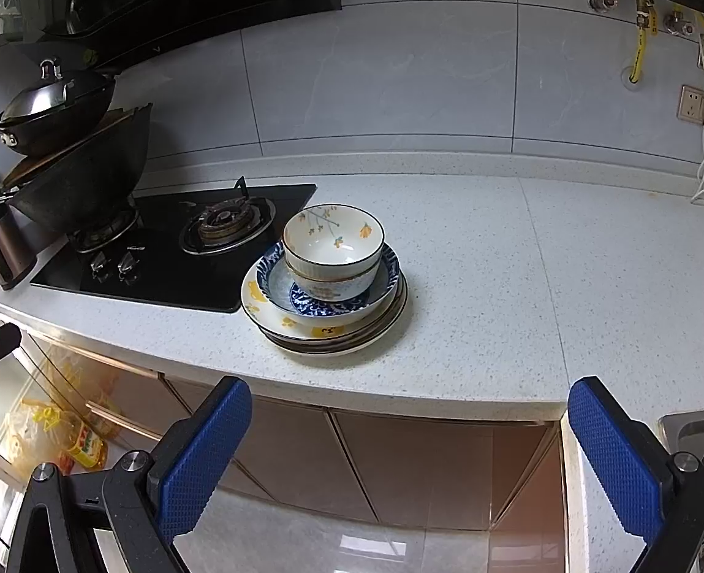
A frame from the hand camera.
1. Which one's further back, pixel column 500, row 161 or pixel column 315, row 434?
Pixel column 500, row 161.
2. Guess how far pixel column 528, row 193 is from the lens.
It's roughly 694 millimetres from the lens.
3. Please report the distance between the lens and pixel column 422, row 179.
793 millimetres, roughly.
